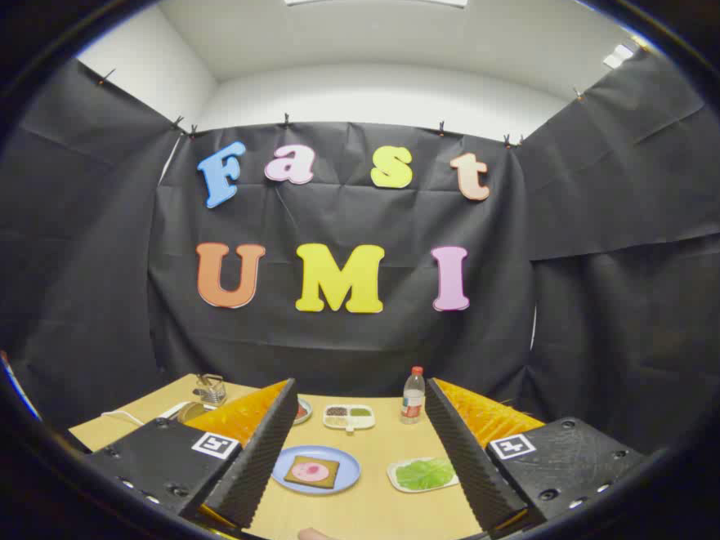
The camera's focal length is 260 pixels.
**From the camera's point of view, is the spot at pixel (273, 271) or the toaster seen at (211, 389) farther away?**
The spot at pixel (273, 271), it's more distant.

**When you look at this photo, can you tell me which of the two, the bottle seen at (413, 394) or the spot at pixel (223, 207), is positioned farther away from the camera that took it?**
The more distant is the spot at pixel (223, 207).

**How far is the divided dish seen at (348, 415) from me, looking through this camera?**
It's roughly 70.4 centimetres from the lens.

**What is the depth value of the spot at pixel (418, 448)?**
That's 51.9 centimetres.

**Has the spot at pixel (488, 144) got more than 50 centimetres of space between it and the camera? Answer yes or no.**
Yes

